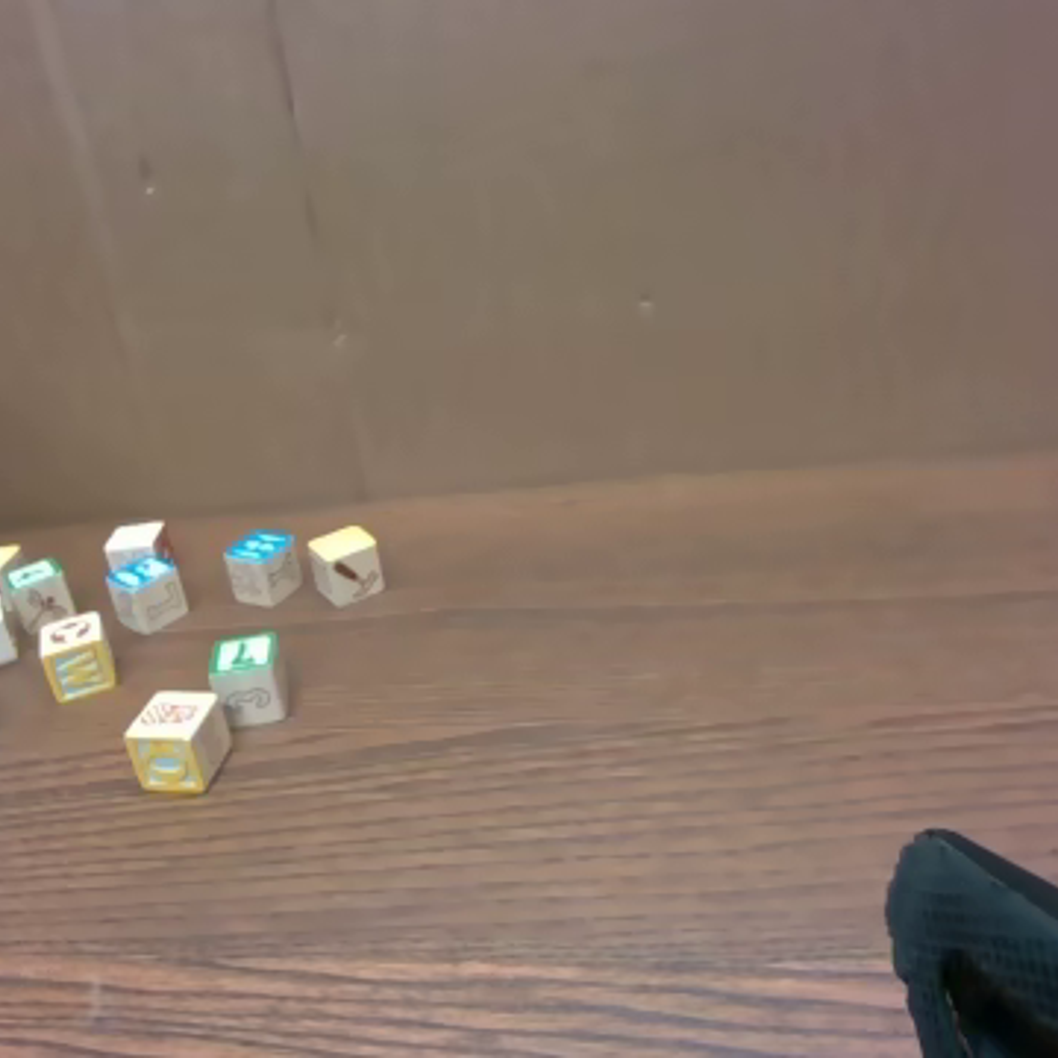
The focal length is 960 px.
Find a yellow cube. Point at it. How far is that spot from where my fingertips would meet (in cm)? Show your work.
Where the fingertips would meet: pixel (433, 875), depth: about 9.5 cm
Yellow cube: pixel (74, 648), depth: about 47.0 cm
Ahead = object depth - fingertip depth = 47.0 - 9.5 = 37.5 cm
Right of the fingertips: about -17.8 cm
Down from the fingertips: about 2.6 cm
Total distance = sqrt(ahead^2 + right^2 + down^2) = sqrt(37.5^2 + (-17.8)^2 + 2.6^2) = 41.6 cm
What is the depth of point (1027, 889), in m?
0.078
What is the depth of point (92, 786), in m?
0.417
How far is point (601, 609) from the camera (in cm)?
48.6
